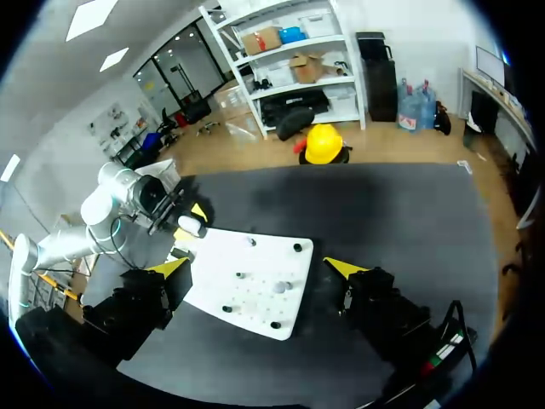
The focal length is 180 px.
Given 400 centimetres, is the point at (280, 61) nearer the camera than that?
Yep.
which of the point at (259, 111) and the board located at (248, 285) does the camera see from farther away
The point at (259, 111).
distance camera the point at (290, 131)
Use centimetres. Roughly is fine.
~105 centimetres.
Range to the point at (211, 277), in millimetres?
~289 millimetres.
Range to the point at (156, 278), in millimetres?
~68 millimetres.
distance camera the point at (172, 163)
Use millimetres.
~546 millimetres.
